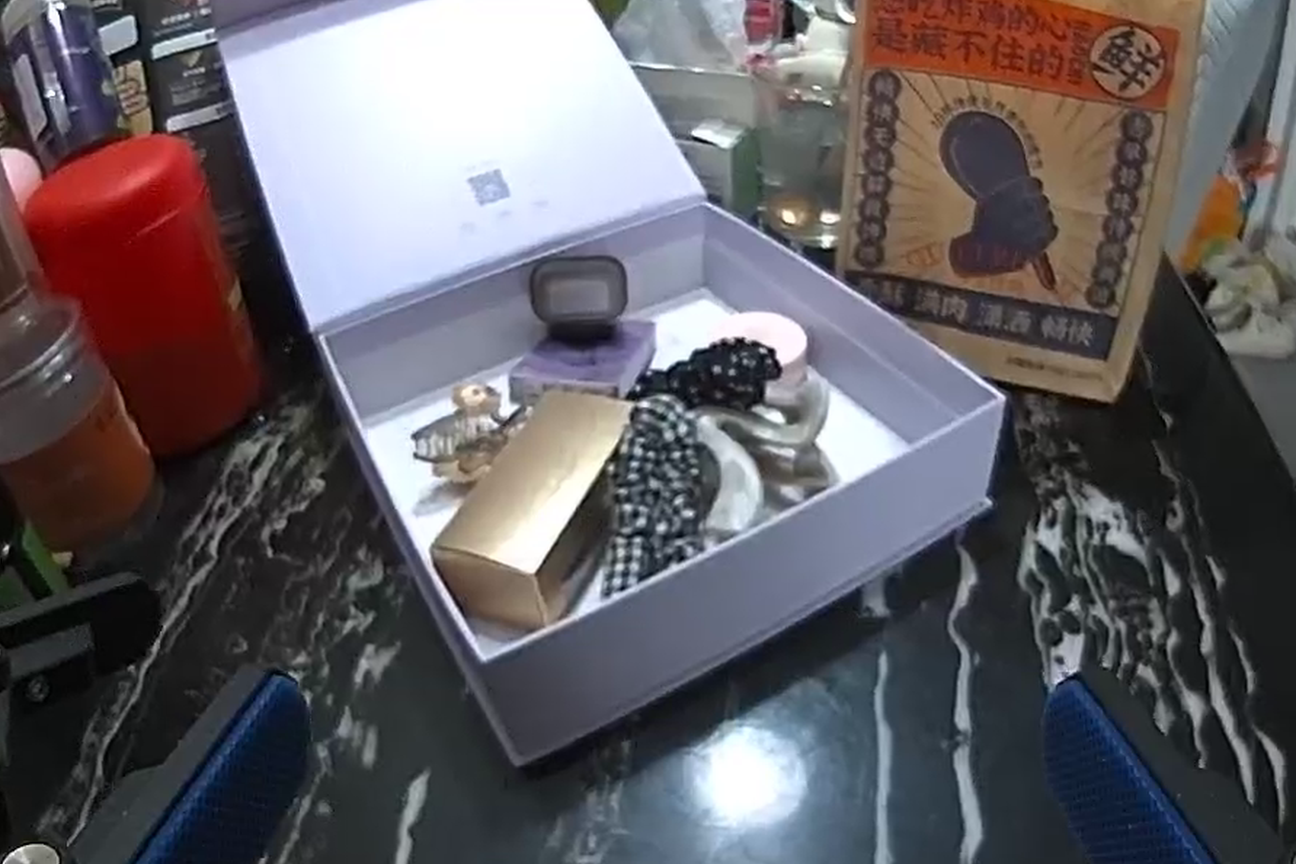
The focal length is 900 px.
To pick up the gold box at (521, 534), how wide is it across? Answer in cm. Answer: It measures about 5.0cm.
Report the depth value at the gold box at (521, 534). Answer in cm. Answer: It's about 31.8cm away.
Which is further into the scene, the red canister at (125, 232) or the lilac box at (441, 108)? Answer: The lilac box sits farther back.
Quick check: how far is the red canister at (125, 232) from the gold box at (521, 534)? Answer in cm. Answer: It comes to 24.2cm.
